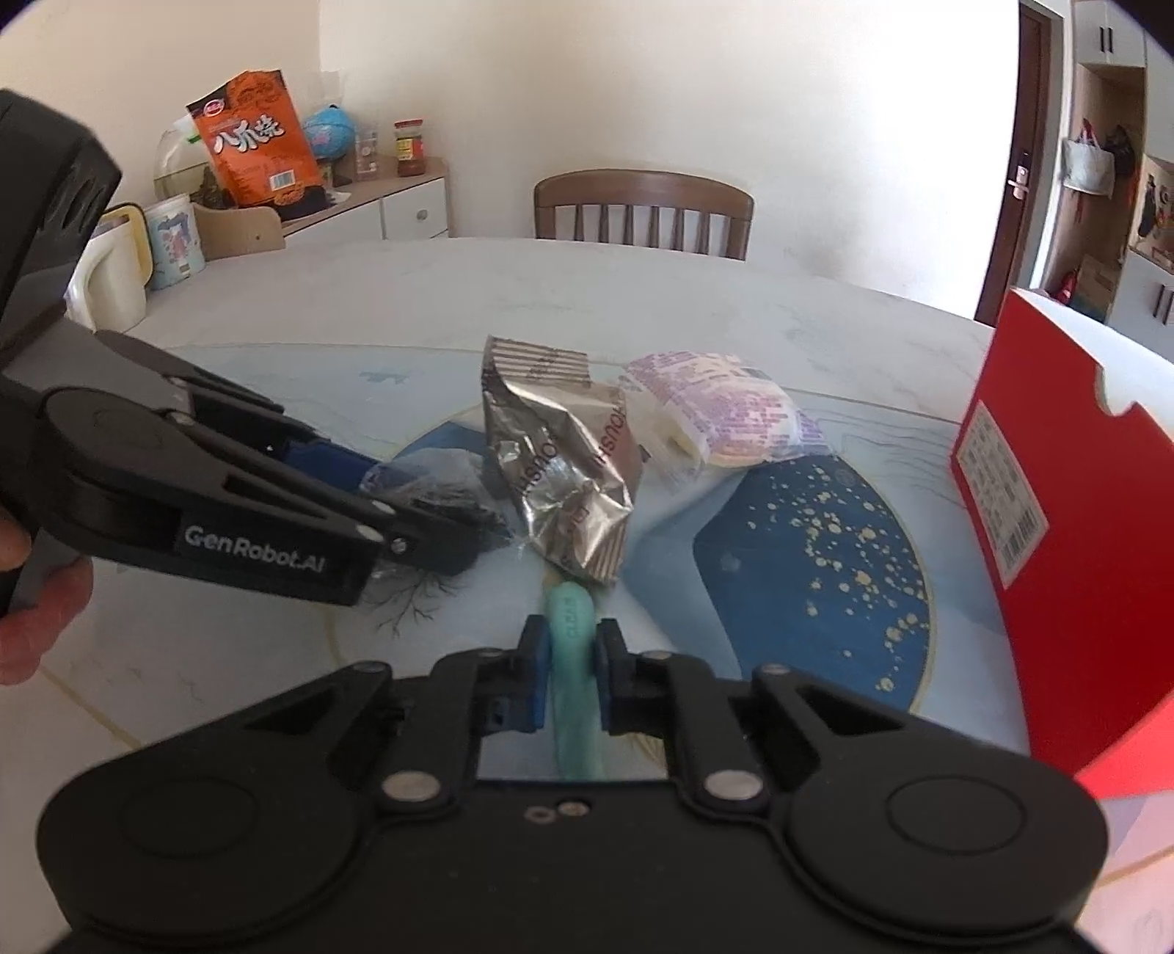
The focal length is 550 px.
If detections are sorted by top-left-origin y in descending order, which comes first, the silver foil wrapper or the mint-green handle?
A) the mint-green handle B) the silver foil wrapper
Answer:
A) the mint-green handle
Would shoving the red box near column 1029, row 445 leftward bring it closer to the middle of the picture?
A) no B) yes
Answer:
B) yes
A caption banner slides in from one edge of the photo. From which edge, top or bottom, must it come to cover the silver foil wrapper before the mint-green handle?
A) bottom B) top
Answer:
B) top
